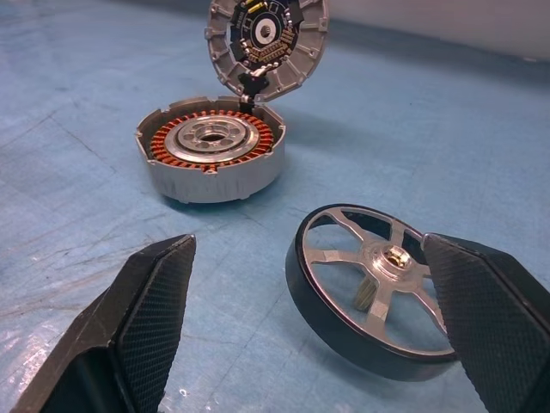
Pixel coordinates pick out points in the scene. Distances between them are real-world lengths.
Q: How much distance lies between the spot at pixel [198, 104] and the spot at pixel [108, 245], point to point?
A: approx. 4.7 in
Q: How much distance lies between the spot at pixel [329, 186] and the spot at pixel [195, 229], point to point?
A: approx. 3.7 in
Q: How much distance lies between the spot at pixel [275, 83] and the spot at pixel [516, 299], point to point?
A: approx. 8.1 in
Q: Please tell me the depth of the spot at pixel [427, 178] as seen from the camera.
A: approx. 9.5 in
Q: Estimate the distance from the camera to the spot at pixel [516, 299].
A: approx. 2.6 in
